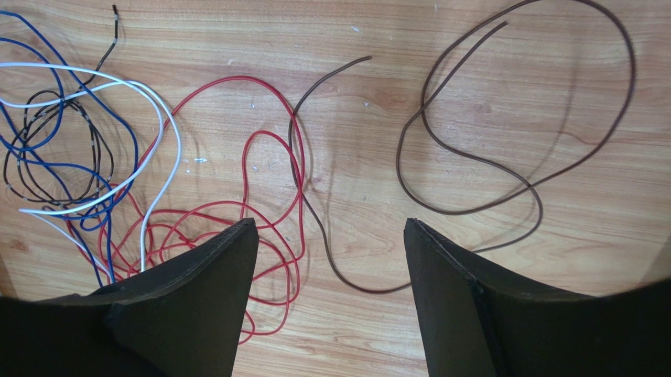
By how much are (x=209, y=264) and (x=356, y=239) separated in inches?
5.71

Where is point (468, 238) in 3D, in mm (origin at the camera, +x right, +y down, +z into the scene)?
(88, 33, 215)

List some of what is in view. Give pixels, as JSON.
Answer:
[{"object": "brown strand", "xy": [343, 278]}, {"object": "brown cable", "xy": [507, 173]}]

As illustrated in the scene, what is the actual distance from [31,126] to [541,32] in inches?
12.82

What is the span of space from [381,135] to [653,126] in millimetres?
141

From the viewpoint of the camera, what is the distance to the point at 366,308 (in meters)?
0.25

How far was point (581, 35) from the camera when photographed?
0.16 m

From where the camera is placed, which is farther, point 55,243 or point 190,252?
point 55,243

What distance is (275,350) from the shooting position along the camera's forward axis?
281 mm

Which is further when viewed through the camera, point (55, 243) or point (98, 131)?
point (55, 243)

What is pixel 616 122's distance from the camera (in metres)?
0.18

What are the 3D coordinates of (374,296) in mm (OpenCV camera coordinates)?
(31, 79, 243)

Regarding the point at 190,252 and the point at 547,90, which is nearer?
the point at 190,252

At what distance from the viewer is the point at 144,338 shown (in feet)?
0.20

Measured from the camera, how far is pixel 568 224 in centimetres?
20.1

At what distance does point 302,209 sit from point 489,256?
125mm

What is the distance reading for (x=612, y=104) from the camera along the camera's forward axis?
173mm

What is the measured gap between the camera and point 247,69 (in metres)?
0.20
